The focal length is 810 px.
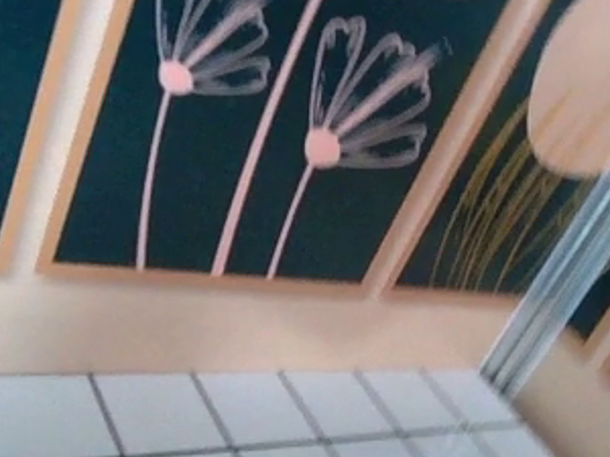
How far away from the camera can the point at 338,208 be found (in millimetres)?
725

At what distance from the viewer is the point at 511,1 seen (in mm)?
683

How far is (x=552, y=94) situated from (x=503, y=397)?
384 millimetres

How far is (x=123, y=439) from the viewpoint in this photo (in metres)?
0.643

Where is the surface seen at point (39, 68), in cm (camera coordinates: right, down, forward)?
(-17.0, -10.2, 53.0)

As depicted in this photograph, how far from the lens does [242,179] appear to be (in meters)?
0.657

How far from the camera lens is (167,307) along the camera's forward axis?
0.695 m

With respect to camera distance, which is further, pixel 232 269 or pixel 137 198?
pixel 232 269

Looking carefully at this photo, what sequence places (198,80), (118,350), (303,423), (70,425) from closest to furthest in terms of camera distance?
(198,80) → (70,425) → (118,350) → (303,423)

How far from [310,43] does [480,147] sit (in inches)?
9.09

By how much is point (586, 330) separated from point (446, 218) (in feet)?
0.831

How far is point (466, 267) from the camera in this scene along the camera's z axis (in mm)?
862

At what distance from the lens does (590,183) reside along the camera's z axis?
0.883m

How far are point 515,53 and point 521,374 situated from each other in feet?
1.405

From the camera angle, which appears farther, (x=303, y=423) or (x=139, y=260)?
(x=303, y=423)

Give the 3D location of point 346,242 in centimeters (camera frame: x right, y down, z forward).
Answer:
(3.9, 1.4, 75.5)

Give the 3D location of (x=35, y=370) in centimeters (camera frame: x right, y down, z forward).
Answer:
(-22.2, 11.8, 66.5)

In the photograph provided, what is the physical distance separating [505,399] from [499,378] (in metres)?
0.028

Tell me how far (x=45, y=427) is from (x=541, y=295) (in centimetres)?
58.1

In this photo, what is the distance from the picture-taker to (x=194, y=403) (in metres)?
0.716

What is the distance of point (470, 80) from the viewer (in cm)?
71.3

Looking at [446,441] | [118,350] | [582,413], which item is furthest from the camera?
[582,413]

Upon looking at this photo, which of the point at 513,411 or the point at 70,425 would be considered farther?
the point at 513,411
